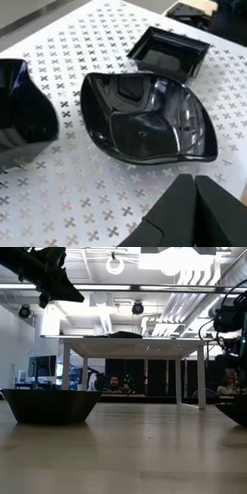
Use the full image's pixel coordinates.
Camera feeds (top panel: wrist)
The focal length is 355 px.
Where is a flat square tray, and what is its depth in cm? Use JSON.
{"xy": [166, 49], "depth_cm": 33.4}
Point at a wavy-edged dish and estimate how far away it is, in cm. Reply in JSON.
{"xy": [146, 120], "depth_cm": 24.7}
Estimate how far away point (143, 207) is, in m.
0.21
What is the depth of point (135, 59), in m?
0.30
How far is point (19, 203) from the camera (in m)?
0.20
